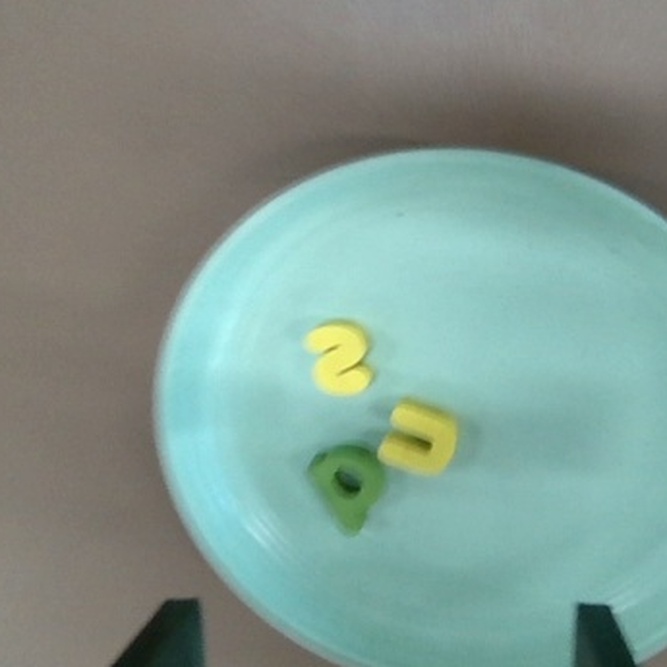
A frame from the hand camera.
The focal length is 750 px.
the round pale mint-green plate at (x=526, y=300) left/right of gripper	right
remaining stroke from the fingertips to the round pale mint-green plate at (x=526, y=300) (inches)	3.4
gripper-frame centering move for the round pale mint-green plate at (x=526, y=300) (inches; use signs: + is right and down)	1.5, -2.7
